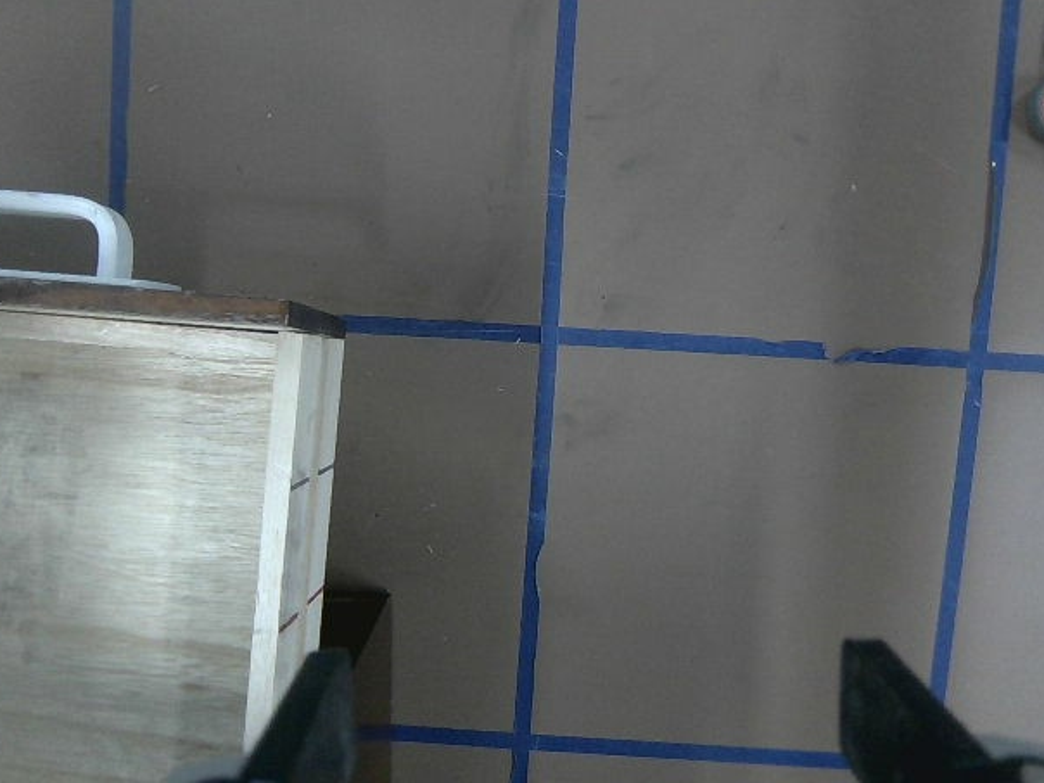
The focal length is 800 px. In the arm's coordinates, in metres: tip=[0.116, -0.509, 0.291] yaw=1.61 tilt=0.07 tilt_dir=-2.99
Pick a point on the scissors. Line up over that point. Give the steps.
Scissors: at (1039, 104)
Going straight down, the gripper lands at: (561, 457)
Gap right in the picture ≈ 0.257 m
Gap up in the picture ≈ 0.184 m
Picture right, in the arm's axes = (cos(yaw), sin(yaw)) = (cos(1.61), sin(1.61)) = (-0.039, 0.999)
Picture up, in the arm's axes = (-sin(yaw), cos(yaw)) = (-0.999, -0.039)
Move = gap right · picture right + gap up · picture up = 0.257 · (-0.039, 0.999) + 0.184 · (-0.999, -0.039) = (-0.194, 0.250) m
New position = tip + move = (0.116, -0.509) + (-0.194, 0.250) = (-0.078, -0.259) m
Length of the move = √((-0.194)² + 0.250²) = 0.316 m
Lined up to begin with (within 0.02 m)? 0.316 ≥ 0.02, so no
